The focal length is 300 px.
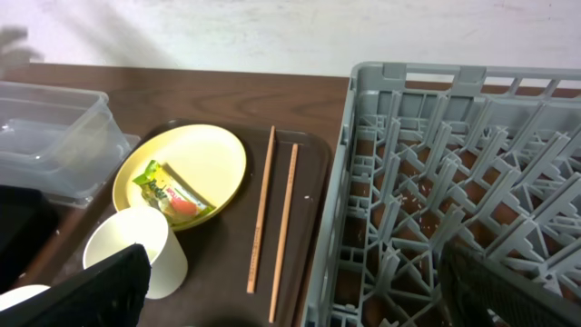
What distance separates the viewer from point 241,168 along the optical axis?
40.4 centimetres

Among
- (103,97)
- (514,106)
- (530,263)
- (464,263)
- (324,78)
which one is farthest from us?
(324,78)

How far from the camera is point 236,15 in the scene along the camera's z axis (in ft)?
1.687

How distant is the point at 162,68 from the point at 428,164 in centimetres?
56.8

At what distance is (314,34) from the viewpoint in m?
0.507

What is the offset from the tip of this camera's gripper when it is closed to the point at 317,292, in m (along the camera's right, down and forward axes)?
(0.021, 0.059, 0.116)

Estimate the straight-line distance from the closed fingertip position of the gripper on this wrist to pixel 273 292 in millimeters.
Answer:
232

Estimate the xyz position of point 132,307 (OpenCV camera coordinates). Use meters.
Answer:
(-0.046, 0.043, 0.087)

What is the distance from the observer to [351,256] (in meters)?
0.310

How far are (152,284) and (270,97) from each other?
35.8 cm

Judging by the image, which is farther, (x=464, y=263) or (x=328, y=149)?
(x=328, y=149)

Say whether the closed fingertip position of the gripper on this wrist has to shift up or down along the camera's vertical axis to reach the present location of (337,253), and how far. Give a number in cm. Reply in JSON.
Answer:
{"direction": "down", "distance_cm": 5.8}

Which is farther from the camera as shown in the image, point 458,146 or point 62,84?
point 62,84

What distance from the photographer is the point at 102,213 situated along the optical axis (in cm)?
39.9

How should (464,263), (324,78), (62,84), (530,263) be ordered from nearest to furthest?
(464,263) → (530,263) → (324,78) → (62,84)

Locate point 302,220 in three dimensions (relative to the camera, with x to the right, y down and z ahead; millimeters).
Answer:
(18, 71, 358)

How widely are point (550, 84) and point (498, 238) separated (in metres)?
0.229

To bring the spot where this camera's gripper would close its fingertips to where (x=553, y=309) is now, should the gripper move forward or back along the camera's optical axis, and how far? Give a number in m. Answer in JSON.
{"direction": "back", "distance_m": 0.038}

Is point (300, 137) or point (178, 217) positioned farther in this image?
point (300, 137)

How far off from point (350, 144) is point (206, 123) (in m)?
0.266

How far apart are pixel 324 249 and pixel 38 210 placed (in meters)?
0.370

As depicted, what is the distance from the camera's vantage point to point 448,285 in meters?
0.090

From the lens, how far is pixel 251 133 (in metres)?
0.471

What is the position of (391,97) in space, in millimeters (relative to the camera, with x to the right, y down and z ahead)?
(149, -92, 422)

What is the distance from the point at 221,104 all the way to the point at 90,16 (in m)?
0.342

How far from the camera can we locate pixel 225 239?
0.353 metres

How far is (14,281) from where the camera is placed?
0.347m
